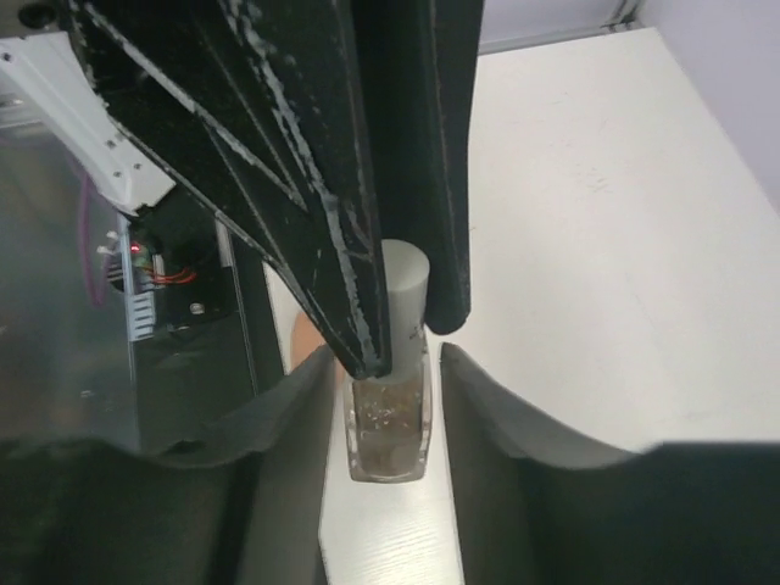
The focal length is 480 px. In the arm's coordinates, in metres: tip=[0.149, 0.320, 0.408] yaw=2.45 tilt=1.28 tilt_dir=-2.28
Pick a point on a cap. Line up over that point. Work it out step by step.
Cap: pixel (406, 280)
Going straight down, the gripper lands at: (387, 354)
Offset right in the picture ≈ 0.000 m
Offset up in the picture ≈ -0.005 m (as if seen from straight overhead; perspective puts the point's pixel above the landing spot)
Picture right, in the arm's axes = (cos(yaw), sin(yaw)) = (cos(2.45), sin(2.45)) = (-0.770, 0.638)
Picture up, in the arm's axes = (-sin(yaw), cos(yaw)) = (-0.638, -0.770)
Move = offset right × picture right + offset up × picture up = 0.000 × (-0.770, 0.638) + (-0.005) × (-0.638, -0.770) = (0.003, 0.004) m
Target = tip + move = (0.149, 0.320) + (0.003, 0.004) = (0.152, 0.324) m
Distance to move = √(0.003² + 0.004²) = 0.005 m
Lined up to begin with (within 0.02 m)? 0.005 < 0.02, so yes
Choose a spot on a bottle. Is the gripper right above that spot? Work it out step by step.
Bottle: pixel (388, 433)
Going straight down, the gripper lands at: (387, 354)
Offset right in the picture ≈ -0.001 m
Offset up in the picture ≈ -0.027 m
Picture right, in the arm's axes = (cos(yaw), sin(yaw)) = (cos(2.45), sin(2.45)) = (-0.770, 0.638)
Picture up, in the arm's axes = (-sin(yaw), cos(yaw)) = (-0.638, -0.770)
Move = offset right × picture right + offset up × picture up = -0.001 × (-0.770, 0.638) + (-0.027) × (-0.638, -0.770) = (0.018, 0.020) m
Target = tip + move = (0.149, 0.320) + (0.018, 0.020) = (0.167, 0.340) m
Distance to move = √(0.018² + 0.020²) = 0.027 m
Lined up (within 0.02 m)? 0.027 ≥ 0.02, so no
